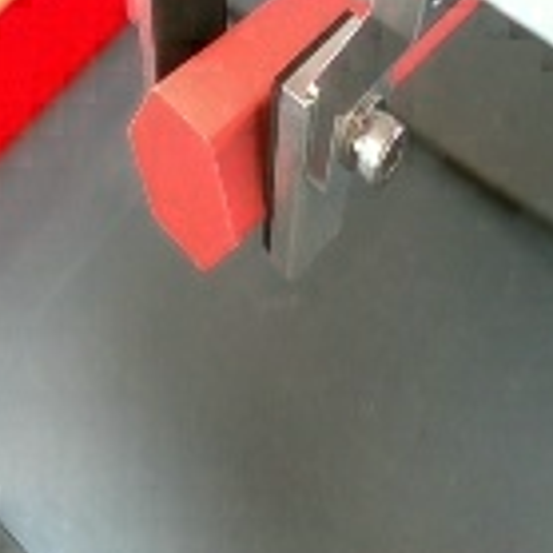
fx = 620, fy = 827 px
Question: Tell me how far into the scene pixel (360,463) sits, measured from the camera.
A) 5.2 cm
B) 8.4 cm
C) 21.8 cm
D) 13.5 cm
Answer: C) 21.8 cm

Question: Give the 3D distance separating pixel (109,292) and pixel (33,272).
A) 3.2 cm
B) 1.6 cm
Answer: A) 3.2 cm

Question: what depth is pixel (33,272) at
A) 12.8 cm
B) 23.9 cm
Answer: B) 23.9 cm

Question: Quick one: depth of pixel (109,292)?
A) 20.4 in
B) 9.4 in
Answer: B) 9.4 in

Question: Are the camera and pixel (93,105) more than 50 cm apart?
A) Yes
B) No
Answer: B) No

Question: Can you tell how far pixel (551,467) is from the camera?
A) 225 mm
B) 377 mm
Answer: A) 225 mm

